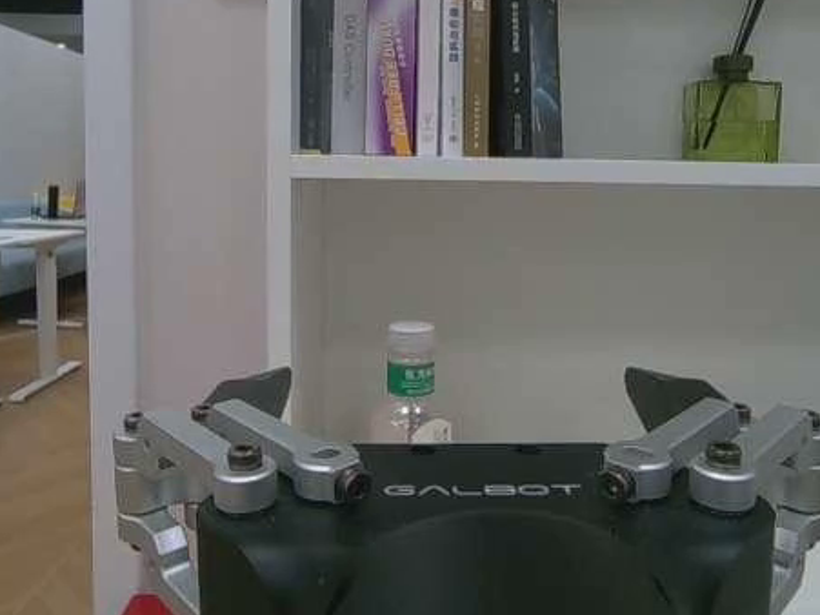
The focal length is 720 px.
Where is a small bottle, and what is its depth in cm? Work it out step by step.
Location: (733, 108)
Opposite edges: (684, 106), (780, 109)
Size in the image = sqrt((780 - 684)^2 + (109 - 106)^2) = 96 px
Real size: about 10.0 cm
Depth = focal length * real size / size in the image = 720 * 10.0 / 96 = 75.0 cm
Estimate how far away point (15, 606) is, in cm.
173.9
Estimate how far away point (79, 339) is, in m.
4.090
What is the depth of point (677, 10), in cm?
78.2
